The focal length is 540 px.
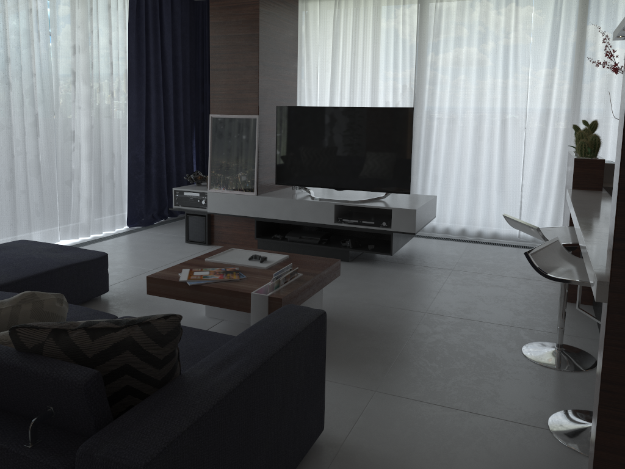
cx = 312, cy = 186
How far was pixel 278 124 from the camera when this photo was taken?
4.79 metres

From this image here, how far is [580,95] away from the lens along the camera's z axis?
16.5 ft

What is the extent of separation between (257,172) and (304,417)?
10.1 feet

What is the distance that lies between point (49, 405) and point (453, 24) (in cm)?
510

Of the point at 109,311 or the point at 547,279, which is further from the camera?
the point at 547,279

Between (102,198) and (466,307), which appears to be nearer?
(466,307)

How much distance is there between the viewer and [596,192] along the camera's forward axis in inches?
134

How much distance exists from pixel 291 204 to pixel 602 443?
10.8 ft

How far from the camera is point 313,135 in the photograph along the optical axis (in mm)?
4668

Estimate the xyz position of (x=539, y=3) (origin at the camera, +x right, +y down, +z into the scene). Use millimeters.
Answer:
(2130, -1712, 5064)

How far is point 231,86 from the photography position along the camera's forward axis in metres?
4.76

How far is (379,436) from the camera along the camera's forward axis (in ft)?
6.66

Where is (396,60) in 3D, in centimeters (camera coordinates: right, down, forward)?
(88, -132, 563)

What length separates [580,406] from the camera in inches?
89.7

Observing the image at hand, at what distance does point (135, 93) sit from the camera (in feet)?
18.6

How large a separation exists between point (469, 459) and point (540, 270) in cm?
72

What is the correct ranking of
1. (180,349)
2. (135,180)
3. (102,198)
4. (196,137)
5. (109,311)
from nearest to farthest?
(180,349) < (109,311) < (102,198) < (135,180) < (196,137)

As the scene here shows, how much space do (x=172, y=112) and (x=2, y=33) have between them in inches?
83.5

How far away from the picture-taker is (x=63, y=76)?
191 inches

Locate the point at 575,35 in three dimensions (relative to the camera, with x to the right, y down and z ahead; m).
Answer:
(2.44, -1.40, 4.99)

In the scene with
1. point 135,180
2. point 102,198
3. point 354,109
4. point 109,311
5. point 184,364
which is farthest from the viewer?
point 135,180

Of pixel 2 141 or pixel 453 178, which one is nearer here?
pixel 2 141

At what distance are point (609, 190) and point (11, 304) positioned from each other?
132 inches
